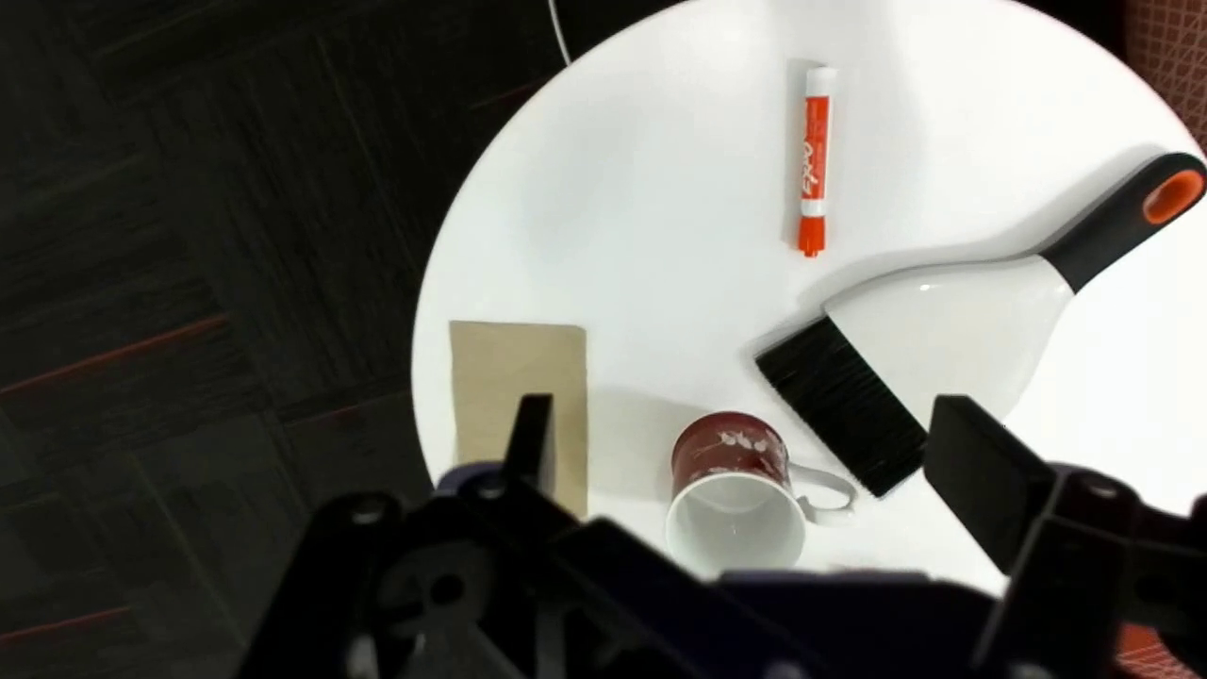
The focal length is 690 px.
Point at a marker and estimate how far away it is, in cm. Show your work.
Pixel: (815, 156)
Opposite edges: (810, 257), (820, 67)
Apparent span = sqrt((820 - 810)^2 + (257 - 67)^2) = 190 px
True span: about 12.0 cm
Distance from the camera = focal length * true span / apparent span = 690 * 12.0 / 190 = 43.6 cm
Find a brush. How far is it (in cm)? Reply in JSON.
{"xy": [944, 340], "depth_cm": 46.7}
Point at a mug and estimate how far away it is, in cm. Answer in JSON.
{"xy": [730, 452], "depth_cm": 46.7}
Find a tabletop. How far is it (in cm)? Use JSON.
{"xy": [651, 226], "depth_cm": 48.8}
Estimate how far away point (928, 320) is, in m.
0.47
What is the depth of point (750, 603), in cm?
8.7
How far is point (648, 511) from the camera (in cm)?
56.8
